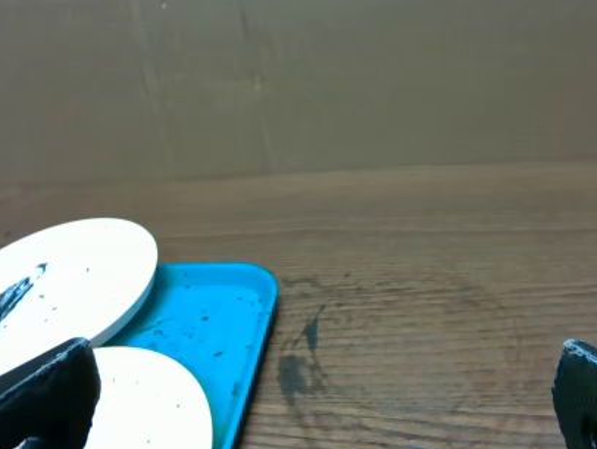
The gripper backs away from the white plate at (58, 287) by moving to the right.
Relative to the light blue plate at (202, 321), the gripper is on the right.
